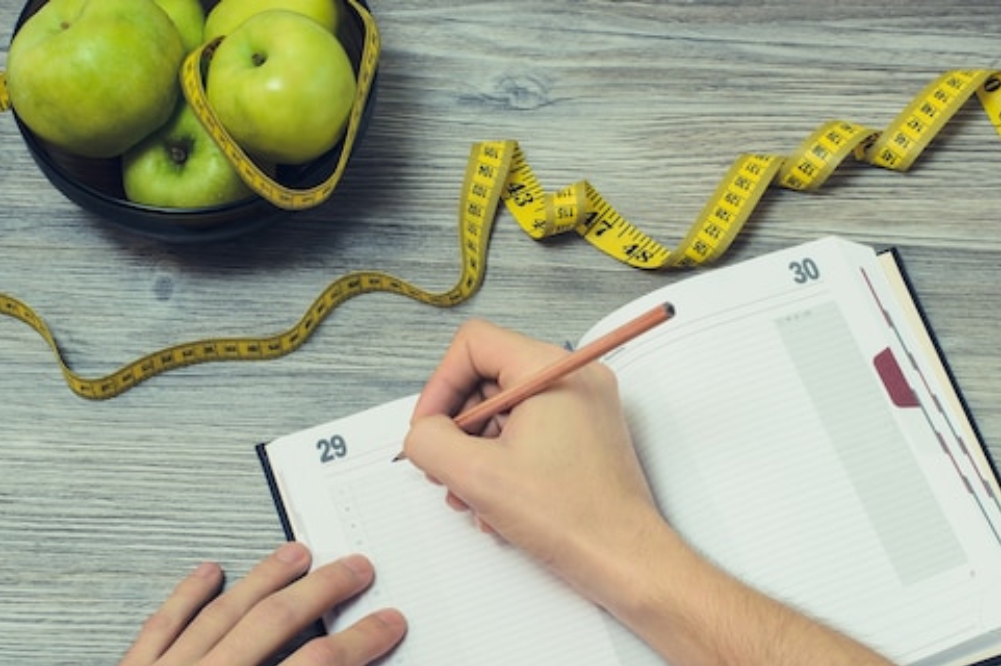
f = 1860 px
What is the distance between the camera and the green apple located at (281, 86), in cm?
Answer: Approx. 82cm.
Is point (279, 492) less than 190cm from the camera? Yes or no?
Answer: Yes.
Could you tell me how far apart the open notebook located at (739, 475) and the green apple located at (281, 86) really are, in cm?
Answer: Approx. 27cm.
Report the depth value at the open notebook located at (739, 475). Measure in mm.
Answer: Approx. 836mm.
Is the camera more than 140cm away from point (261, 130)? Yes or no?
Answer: No.
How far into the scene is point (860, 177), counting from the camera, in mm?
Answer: Approx. 919mm.
